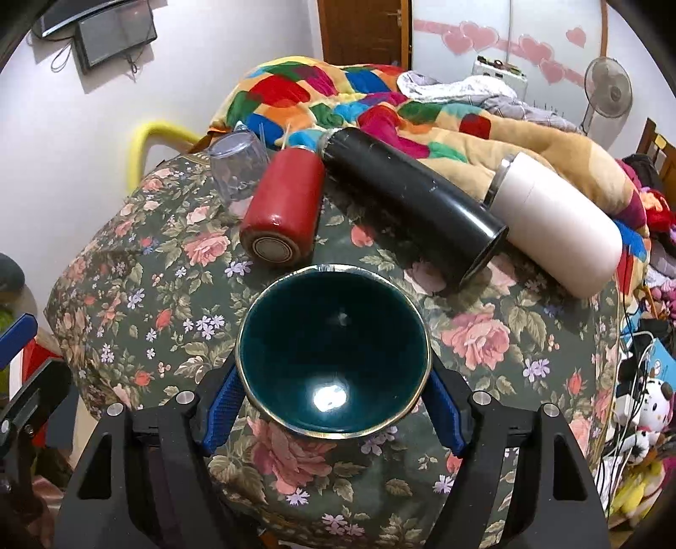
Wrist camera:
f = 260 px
What's the spatial distance between point x=195, y=335 and point x=440, y=235, in millimeters? No need to be exact. Leave out the unit. 214
Roughly how far is point x=462, y=286 from point x=479, y=250 in the actual scene, in millimeters? No need to be exact. Leave out the unit. 55
How far do you reckon point x=338, y=344 is from point x=143, y=358, in millimeters? No need to be exact. Leave out the unit. 199
Find the depth of point x=500, y=230. (in millimeters) No need to be exact. Leave out the unit. 151
Report the depth value at point x=338, y=344. (in millimeters) No need to be exact. Leave out the unit. 127
farther from camera: point x=479, y=250 than point x=462, y=286? Yes or no? no
